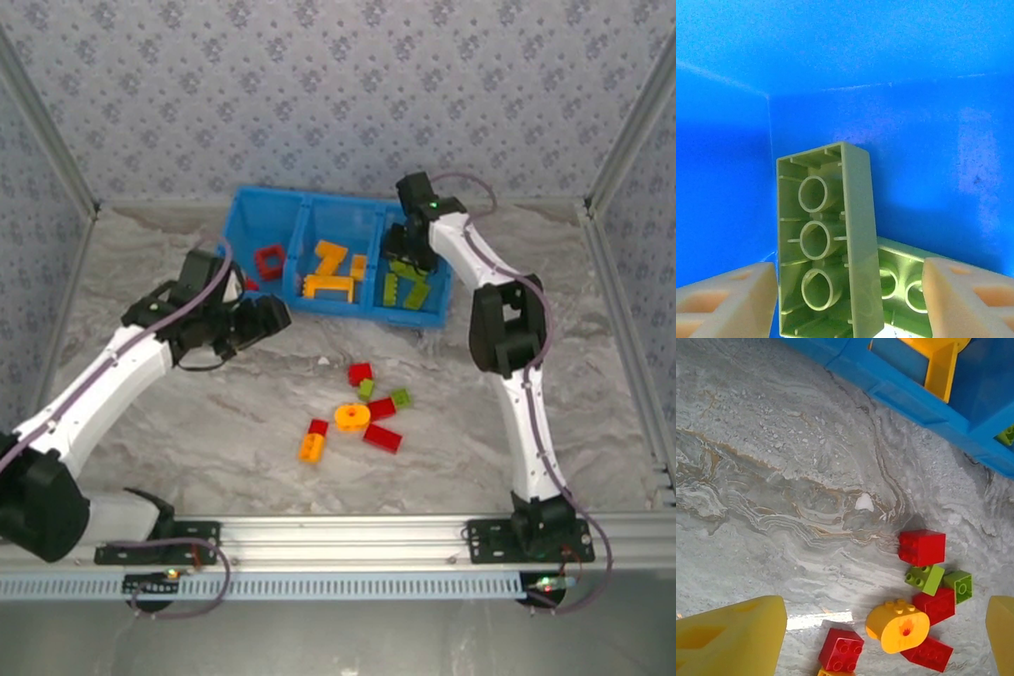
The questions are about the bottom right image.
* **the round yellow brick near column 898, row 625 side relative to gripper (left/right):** right
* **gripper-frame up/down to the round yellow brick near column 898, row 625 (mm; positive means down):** +154
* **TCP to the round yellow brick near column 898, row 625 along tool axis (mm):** 130
